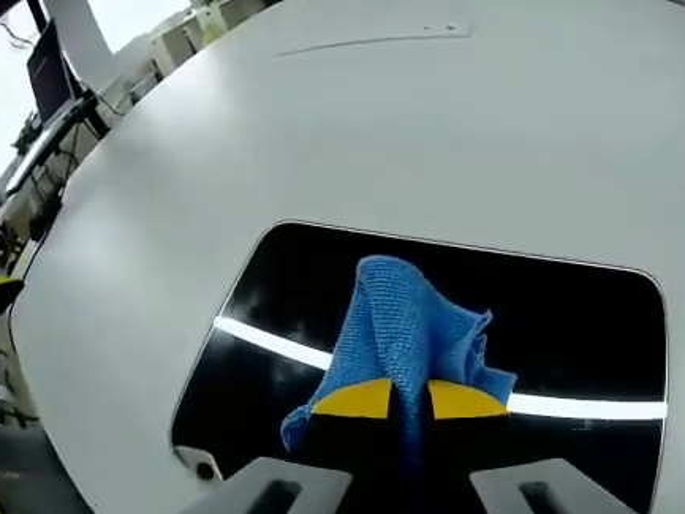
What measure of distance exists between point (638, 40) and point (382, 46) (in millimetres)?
385

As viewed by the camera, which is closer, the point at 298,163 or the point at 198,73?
the point at 298,163

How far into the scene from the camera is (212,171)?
0.967ft

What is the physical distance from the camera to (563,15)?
1.098 feet

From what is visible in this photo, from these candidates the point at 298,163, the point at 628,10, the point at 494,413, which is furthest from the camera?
the point at 628,10

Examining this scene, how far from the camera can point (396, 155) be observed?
0.744 ft

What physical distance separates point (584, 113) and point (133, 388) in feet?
1.300

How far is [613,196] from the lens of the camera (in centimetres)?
15.1

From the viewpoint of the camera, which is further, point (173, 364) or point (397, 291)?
point (173, 364)

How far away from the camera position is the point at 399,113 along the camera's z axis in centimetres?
25.9

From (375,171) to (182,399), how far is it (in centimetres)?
19.2

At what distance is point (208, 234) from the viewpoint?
241 mm

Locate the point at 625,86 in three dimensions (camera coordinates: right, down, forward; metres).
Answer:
(0.271, -0.165, 0.203)

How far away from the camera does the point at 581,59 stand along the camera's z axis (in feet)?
0.806

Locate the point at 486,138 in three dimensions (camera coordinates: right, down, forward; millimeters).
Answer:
(101, -85, 211)

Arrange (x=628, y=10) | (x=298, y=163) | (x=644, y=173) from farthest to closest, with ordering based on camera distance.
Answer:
1. (x=628, y=10)
2. (x=298, y=163)
3. (x=644, y=173)

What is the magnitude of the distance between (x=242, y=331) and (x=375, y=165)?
141 mm

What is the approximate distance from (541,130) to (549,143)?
1.6 centimetres

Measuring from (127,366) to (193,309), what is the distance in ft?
0.242

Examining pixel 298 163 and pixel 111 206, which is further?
pixel 111 206

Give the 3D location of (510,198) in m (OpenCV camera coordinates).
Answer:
(0.098, -0.034, 0.176)

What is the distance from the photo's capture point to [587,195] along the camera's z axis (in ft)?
0.520

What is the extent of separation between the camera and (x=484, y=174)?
19.2cm
